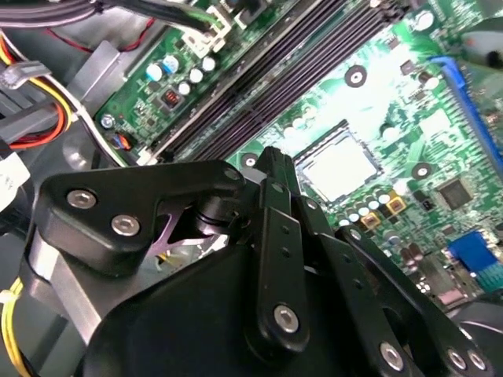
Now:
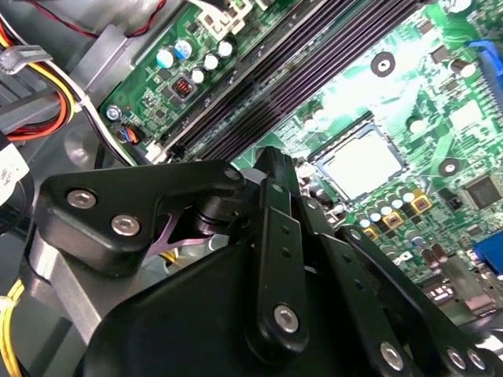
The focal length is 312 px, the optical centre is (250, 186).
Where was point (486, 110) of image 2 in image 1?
[453, 118]
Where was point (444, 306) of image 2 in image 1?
hidden
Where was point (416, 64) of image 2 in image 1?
[386, 76]
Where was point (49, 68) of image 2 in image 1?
[48, 82]
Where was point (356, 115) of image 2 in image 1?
[332, 123]
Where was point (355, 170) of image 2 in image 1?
[333, 174]
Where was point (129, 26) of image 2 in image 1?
[122, 41]
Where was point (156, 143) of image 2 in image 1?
[147, 149]
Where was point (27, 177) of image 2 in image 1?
[28, 182]
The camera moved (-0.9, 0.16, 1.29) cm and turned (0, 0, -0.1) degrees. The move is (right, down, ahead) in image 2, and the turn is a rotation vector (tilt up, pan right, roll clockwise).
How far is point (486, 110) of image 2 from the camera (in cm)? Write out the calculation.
Match in image 1: (453, 118)
Lens distortion: small
Without the rotation = (453, 118) rotated by (0, 0, 0.1) degrees = (453, 118)
Parallax in x = 453 - 486 = -33 px
Pixels from centre = 453 - 250 = 203 px
Depth = (focal length * move right - pixels from centre * move ahead) / parallax = (312 * (-0.9) - 203 * 1.29) / (-33) = (-280.8 - 261.87) / (-33) = -542.67 / (-33) = 16.4 cm
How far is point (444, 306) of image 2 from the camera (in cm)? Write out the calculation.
Match in image 1: hidden, so can't triangulate
Depth ≈ 22.4 cm
